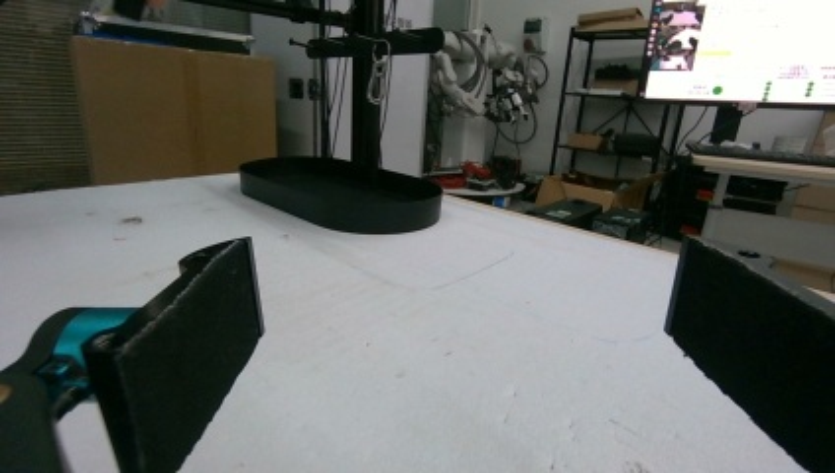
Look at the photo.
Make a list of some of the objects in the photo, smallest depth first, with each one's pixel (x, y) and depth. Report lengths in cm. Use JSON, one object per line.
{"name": "white desk", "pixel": [483, 337], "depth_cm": 24.8}
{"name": "black oval tray", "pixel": [331, 194], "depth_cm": 54.6}
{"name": "black keyboard", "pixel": [700, 148], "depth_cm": 134.1}
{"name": "computer monitor", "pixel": [707, 52], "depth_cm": 141.3}
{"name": "white desk", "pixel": [790, 239], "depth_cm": 147.4}
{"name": "brown cardboard box", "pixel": [816, 203], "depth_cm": 162.3}
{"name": "brown cardboard box", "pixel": [148, 111], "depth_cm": 174.4}
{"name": "brown cardboard box", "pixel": [609, 194], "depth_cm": 239.9}
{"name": "brown cardboard box", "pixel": [629, 85], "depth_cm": 277.2}
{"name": "black metal shelf", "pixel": [668, 127], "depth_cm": 282.6}
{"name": "brown cardboard box", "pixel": [593, 142], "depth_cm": 297.3}
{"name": "white desk", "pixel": [499, 198], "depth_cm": 320.5}

